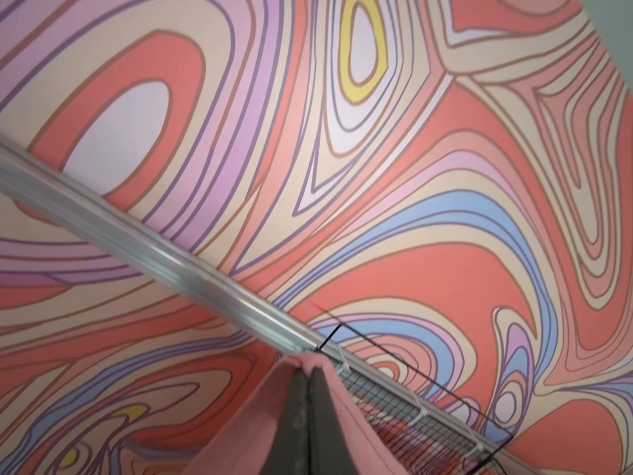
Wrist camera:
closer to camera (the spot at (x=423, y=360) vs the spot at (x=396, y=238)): the spot at (x=396, y=238)
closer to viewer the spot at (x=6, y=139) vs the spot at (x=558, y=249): the spot at (x=6, y=139)
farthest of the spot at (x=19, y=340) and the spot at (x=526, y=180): the spot at (x=526, y=180)
